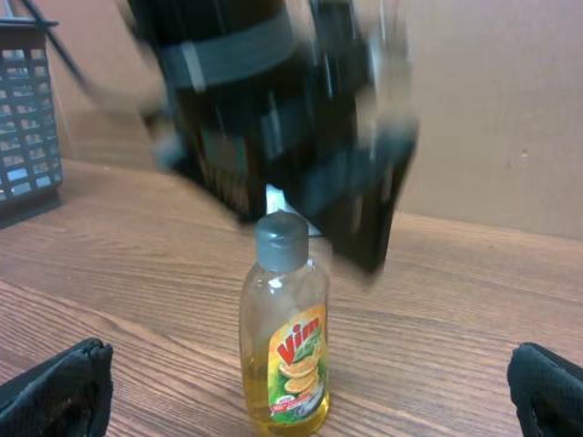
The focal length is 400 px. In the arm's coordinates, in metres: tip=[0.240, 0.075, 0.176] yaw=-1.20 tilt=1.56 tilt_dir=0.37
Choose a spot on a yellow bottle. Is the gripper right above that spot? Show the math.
Yellow bottle: at (283, 307)
Where the gripper would land: below the picture
Error right in the picture ~ -0.021 m
Error up in the picture ~ 0.113 m
Picture right, in the arm's axes = (cos(yaw), sin(yaw)) = (cos(-1.20), sin(-1.20)) = (0.362, -0.932)
Picture up, in the arm's axes = (-sin(yaw), cos(yaw)) = (0.932, 0.362)
Move = error right * picture right + error up * picture up = -0.021 * (0.362, -0.932) + 0.113 * (0.932, 0.362) = (0.098, 0.060) m
Goal = tip + move = (0.240, 0.075) + (0.098, 0.060) = (0.338, 0.135) m
Distance to move = sqrt(0.098**2 + 0.060**2) = 0.115 m
Lined up (within 0.02 m)? 0.115 >= 0.02, so no
